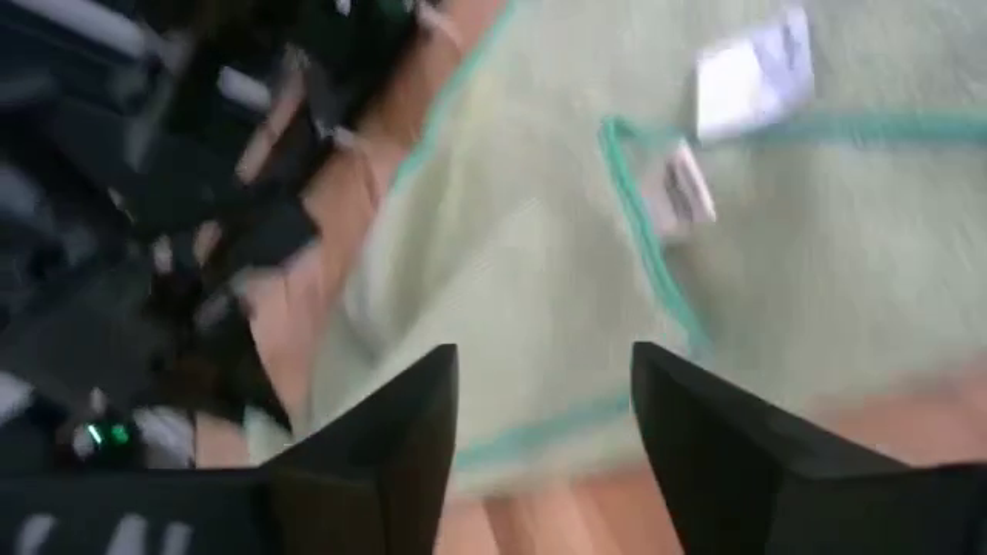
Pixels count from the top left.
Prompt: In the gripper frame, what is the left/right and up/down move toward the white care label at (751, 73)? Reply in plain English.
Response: Move 7.6 cm right and 6.2 cm up.

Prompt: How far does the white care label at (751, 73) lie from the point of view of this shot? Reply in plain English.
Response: Maybe 17.2 cm.

